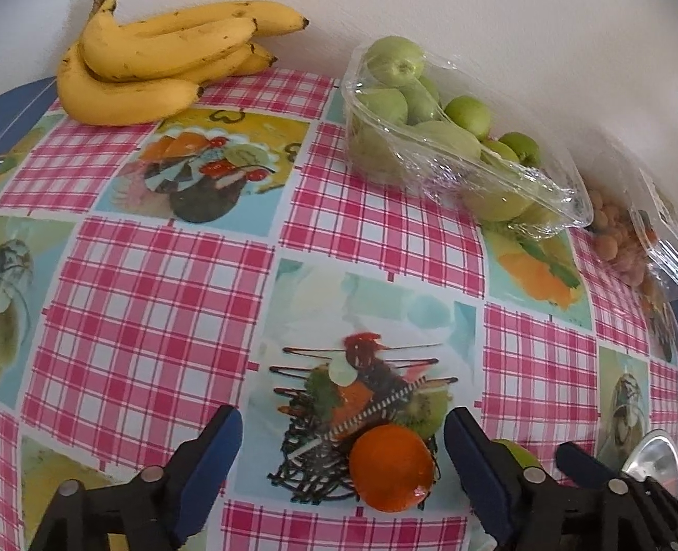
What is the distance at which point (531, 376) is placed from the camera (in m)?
0.17

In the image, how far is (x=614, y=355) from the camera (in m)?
0.20

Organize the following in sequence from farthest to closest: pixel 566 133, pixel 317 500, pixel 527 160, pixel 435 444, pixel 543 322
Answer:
pixel 566 133 → pixel 527 160 → pixel 543 322 → pixel 435 444 → pixel 317 500

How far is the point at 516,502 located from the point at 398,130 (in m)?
0.16

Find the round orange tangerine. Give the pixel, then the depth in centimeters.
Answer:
(391, 469), 10.1 centimeters

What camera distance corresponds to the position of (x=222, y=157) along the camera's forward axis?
0.625ft

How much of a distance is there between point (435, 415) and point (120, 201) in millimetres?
219

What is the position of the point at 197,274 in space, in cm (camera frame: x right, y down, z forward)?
(-7.2, -0.2, 15.1)

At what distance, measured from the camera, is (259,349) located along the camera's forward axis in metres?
0.14

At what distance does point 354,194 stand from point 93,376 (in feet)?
0.59

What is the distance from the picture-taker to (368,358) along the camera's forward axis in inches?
5.97

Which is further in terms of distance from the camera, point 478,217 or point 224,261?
point 478,217

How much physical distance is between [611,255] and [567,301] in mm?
119

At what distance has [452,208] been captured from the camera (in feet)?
0.70

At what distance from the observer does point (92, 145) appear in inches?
7.03

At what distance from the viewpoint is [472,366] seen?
162mm

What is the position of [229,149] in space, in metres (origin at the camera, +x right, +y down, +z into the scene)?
(-0.073, -0.088, 0.197)

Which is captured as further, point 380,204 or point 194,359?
point 380,204
